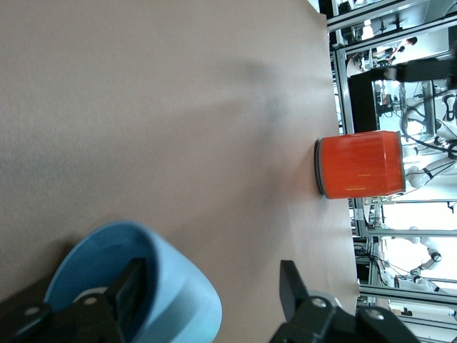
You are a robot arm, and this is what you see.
Work out how much the end effector should move sideways and vertically to point at the light-blue cup at (180,311).
Answer: left by 0.6 in, down by 0.1 in
